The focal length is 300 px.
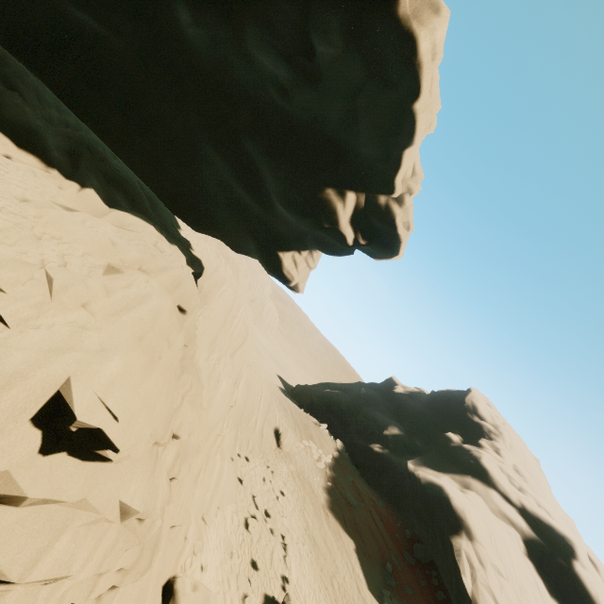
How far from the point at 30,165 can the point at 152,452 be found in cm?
765

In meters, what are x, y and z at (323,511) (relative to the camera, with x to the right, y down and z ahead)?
(1.50, 14.80, 21.28)

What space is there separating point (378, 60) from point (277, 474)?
74.1 ft

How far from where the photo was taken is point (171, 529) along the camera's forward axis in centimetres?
895

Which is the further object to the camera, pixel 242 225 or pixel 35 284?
pixel 242 225

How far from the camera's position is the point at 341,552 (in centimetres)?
1880

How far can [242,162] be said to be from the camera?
30.8 ft

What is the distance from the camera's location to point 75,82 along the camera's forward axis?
8.31 meters

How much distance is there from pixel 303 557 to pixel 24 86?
23.2 m

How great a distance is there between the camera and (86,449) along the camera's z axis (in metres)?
4.76

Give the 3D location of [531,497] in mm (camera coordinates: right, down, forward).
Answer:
(22341, 19038, 29359)

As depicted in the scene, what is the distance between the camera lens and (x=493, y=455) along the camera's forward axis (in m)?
33.6

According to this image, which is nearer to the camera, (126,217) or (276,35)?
(276,35)

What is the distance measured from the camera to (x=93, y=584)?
17.4 ft

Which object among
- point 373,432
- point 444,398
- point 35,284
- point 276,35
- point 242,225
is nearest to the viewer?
point 35,284

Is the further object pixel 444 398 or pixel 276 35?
pixel 444 398

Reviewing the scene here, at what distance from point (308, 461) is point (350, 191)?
24476 mm

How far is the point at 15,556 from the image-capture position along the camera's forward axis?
157 inches

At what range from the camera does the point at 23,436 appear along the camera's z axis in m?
3.98

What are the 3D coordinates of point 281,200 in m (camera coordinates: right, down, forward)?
(-0.68, -3.42, 10.20)

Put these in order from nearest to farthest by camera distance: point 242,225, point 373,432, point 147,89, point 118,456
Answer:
point 118,456 < point 147,89 < point 242,225 < point 373,432

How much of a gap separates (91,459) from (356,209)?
932 cm

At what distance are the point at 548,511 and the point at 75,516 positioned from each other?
39613 millimetres
